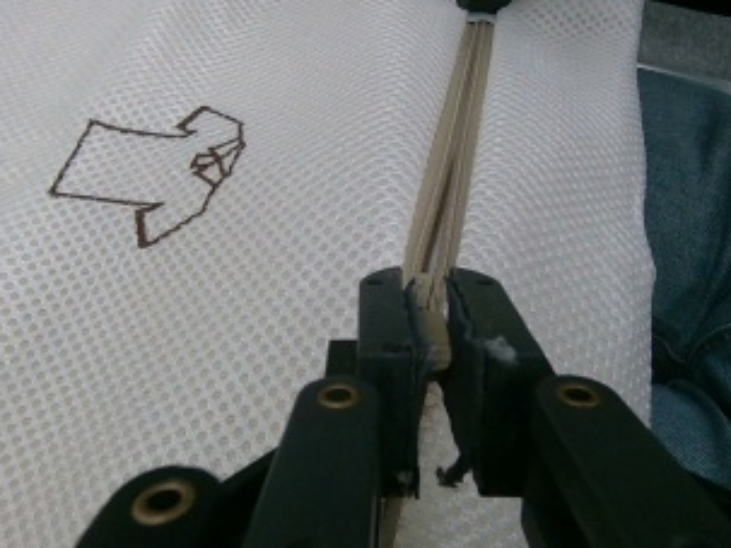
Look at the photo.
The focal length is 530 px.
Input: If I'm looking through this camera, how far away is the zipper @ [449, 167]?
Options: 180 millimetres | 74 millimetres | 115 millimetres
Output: 180 millimetres
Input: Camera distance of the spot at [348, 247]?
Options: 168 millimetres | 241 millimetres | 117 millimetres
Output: 168 millimetres
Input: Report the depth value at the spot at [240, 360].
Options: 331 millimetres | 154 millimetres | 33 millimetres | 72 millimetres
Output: 154 millimetres
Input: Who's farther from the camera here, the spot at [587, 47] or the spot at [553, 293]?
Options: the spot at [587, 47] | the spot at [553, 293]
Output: the spot at [587, 47]
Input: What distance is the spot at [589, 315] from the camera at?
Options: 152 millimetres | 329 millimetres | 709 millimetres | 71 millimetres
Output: 152 millimetres
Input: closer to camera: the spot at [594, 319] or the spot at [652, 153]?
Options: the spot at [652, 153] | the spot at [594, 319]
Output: the spot at [594, 319]
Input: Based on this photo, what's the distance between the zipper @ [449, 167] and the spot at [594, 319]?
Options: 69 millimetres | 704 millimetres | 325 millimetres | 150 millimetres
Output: 69 millimetres
